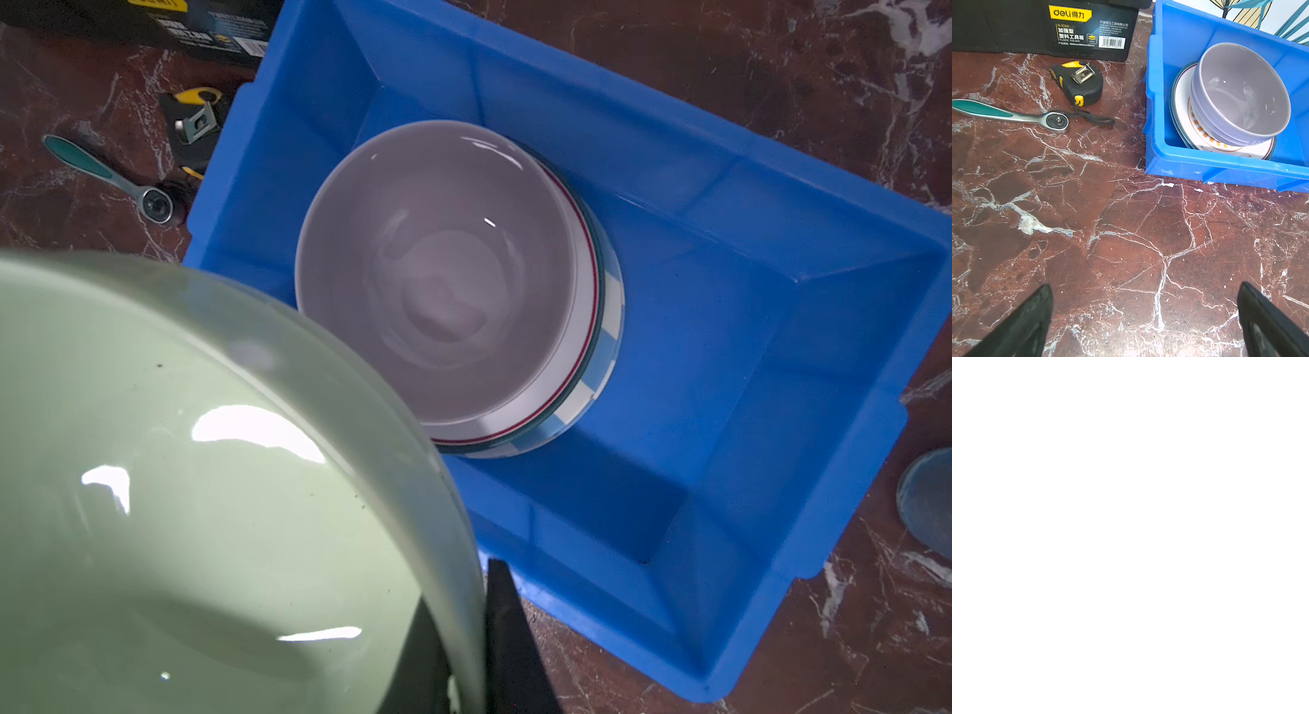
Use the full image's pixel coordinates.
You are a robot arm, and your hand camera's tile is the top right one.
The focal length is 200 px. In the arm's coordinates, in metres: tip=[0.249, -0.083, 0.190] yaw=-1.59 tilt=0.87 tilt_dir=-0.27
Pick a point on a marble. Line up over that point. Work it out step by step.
Marble: at (1138, 230)
Spot straight below the gripper: (1102, 273)
Gap right in the picture: about 0.047 m
Gap up in the picture: about 0.050 m
Picture right, in the arm's axes = (cos(yaw), sin(yaw)) = (cos(-1.59), sin(-1.59)) = (-0.019, -1.000)
Picture up, in the arm's axes = (-sin(yaw), cos(yaw)) = (1.000, -0.019)
Move = gap right * picture right + gap up * picture up = 0.047 * (-0.019, -1.000) + 0.050 * (1.000, -0.019) = (0.049, -0.048) m
Goal = tip + move = (0.249, -0.083) + (0.049, -0.048) = (0.298, -0.131) m
Length of the move = sqrt(0.049^2 + (-0.048)^2) = 0.069 m
Lined up before moving (within 0.02 m)? 0.069 >= 0.02, so no
